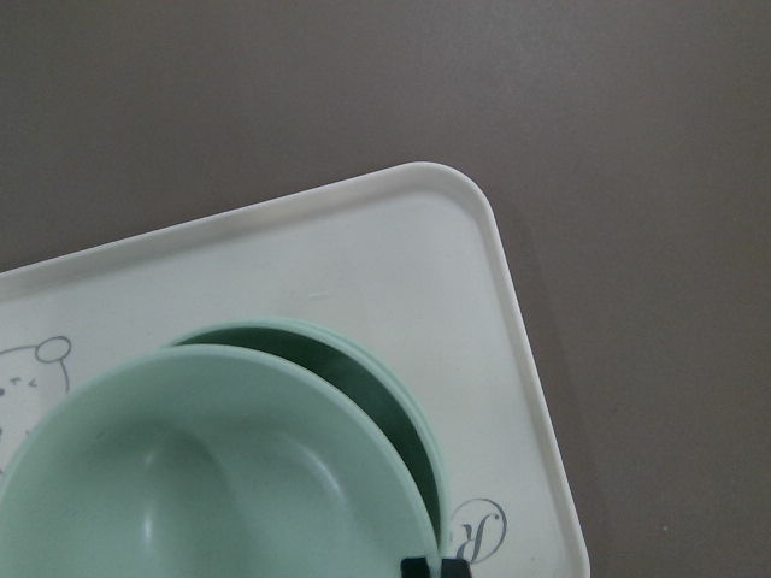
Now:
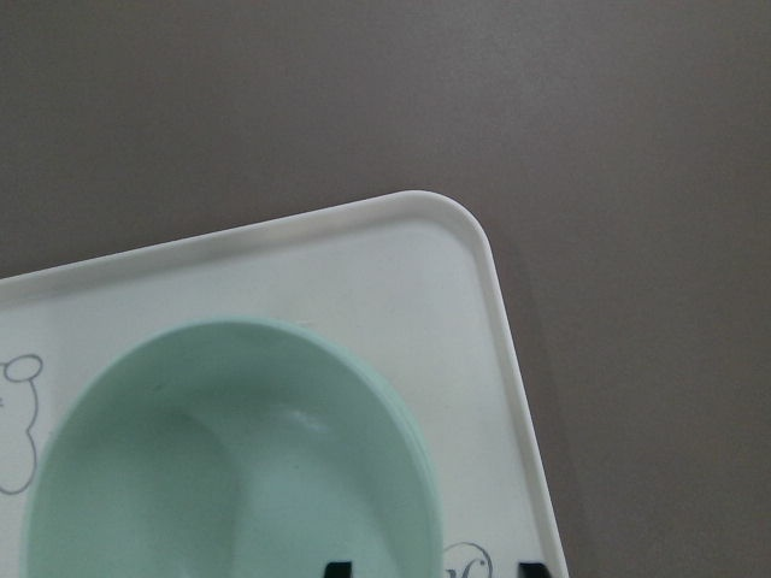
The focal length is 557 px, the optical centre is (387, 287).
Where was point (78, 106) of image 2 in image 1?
[92, 98]
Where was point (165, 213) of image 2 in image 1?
[179, 197]
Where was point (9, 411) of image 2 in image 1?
[41, 390]
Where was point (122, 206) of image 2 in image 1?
[138, 192]
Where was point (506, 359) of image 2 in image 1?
[513, 322]
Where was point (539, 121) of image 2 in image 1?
[537, 88]
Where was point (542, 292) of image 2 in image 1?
[546, 256]
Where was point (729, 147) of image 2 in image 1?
[728, 105]
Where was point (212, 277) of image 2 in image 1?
[227, 256]
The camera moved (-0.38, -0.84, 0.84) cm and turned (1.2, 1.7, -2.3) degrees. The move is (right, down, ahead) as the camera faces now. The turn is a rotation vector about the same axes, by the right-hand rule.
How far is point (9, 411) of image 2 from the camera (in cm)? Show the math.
Same point in image 1: (41, 390)
Lens distortion: small
Corrected for the turn = (41, 390) rotated by (-1.2, -1.7, 2.3) degrees = (12, 390)
Shift in y = 390 - 411 = -21 px
Pixels from centre = 390 - 287 = 103 px
Depth = (focal length * move down - pixels from centre * move ahead) / shift = (557 * (-0.84) - 103 * 0.84) / (-21) = (-467.88 - 86.52) / (-21) = -554.4 / (-21) = 26.4 cm
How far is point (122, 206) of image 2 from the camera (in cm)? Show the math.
Same point in image 1: (138, 192)
Lens distortion: small
Corrected for the turn = (138, 192) rotated by (-1.2, -1.7, 2.3) degrees = (123, 192)
Shift in y = 192 - 206 = -14 px
Pixels from centre = 192 - 287 = -95 px
Depth = (focal length * move down - pixels from centre * move ahead) / shift = (557 * (-0.84) - (-95) * 0.84) / (-14) = (-467.88 - (-79.8)) / (-14) = -388.08 / (-14) = 27.7 cm
